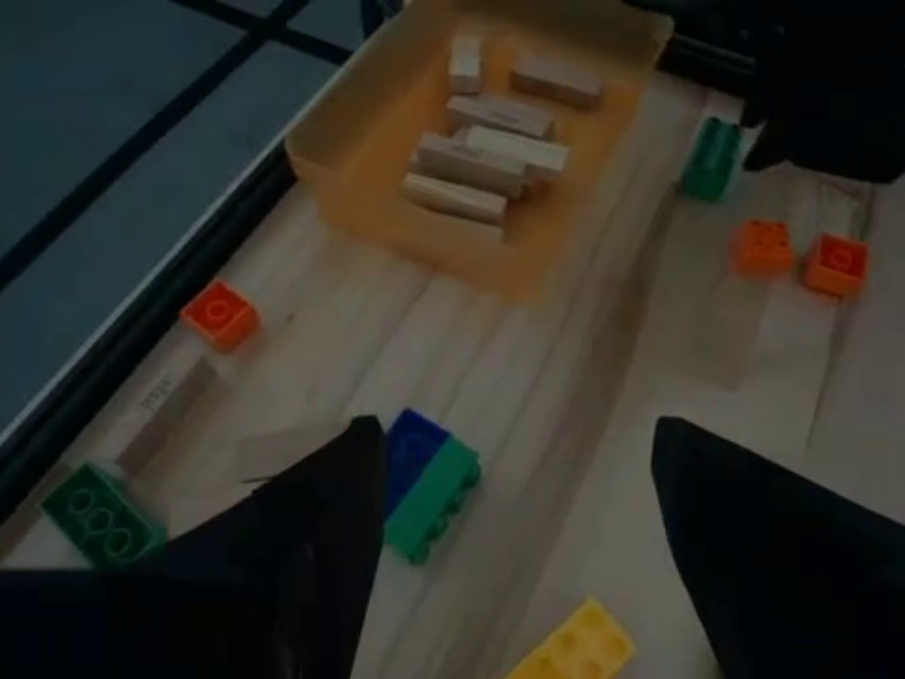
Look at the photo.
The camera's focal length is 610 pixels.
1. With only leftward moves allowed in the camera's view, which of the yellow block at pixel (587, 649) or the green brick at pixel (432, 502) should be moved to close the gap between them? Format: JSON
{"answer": "the yellow block"}
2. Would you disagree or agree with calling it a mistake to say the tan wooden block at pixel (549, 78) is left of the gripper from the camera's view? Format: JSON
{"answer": "agree"}
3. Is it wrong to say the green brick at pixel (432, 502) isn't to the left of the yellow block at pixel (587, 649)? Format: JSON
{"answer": "yes"}
